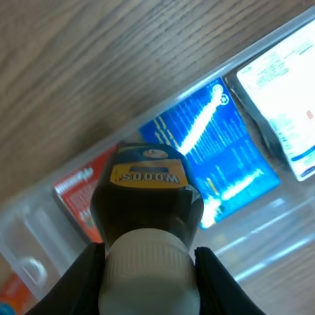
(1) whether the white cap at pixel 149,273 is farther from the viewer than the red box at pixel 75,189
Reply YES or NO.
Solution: NO
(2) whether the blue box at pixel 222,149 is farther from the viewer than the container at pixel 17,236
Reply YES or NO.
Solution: NO
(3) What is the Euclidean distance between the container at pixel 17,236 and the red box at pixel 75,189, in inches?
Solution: about 4 inches
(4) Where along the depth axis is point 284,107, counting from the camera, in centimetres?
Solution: about 23 centimetres
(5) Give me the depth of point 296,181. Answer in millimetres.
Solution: about 295 millimetres
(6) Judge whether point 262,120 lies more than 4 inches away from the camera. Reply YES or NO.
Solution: YES
